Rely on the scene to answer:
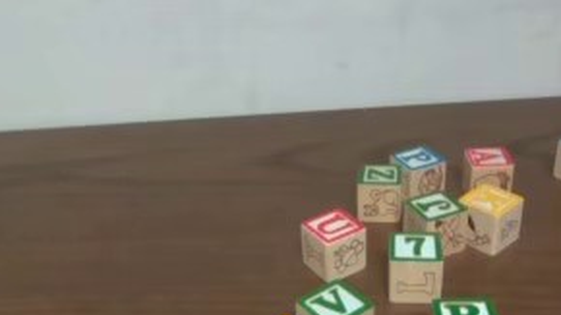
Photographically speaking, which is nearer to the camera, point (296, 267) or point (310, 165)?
point (296, 267)

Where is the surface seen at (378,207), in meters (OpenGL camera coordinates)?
(0.067, -0.035, -0.433)

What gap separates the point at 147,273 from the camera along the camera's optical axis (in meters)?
0.404

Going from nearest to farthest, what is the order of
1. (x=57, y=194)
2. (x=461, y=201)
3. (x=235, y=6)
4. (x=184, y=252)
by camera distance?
(x=461, y=201)
(x=184, y=252)
(x=57, y=194)
(x=235, y=6)

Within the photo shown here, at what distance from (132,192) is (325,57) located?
225 mm

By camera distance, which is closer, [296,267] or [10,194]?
[296,267]

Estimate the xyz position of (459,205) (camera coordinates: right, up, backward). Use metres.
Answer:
(0.112, -0.031, -0.393)

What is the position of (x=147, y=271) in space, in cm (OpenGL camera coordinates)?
(-8.7, -7.5, -40.6)

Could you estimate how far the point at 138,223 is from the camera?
46.3 cm

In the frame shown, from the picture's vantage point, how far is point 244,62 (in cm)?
60.6

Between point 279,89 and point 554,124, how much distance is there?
0.252 meters

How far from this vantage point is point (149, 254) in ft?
1.393

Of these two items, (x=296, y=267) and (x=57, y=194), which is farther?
(x=57, y=194)

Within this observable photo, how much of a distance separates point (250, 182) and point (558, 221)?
0.228 m

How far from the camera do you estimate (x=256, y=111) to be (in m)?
0.628

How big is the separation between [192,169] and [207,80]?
0.382 feet

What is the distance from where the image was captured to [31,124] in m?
0.638

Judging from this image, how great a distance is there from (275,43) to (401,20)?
117 mm

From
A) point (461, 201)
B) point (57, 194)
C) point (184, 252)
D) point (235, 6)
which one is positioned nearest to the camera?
point (461, 201)

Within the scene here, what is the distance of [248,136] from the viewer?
583 mm

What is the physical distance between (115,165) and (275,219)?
0.176 meters

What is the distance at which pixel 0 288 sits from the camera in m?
0.400

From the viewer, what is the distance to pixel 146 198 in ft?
1.624
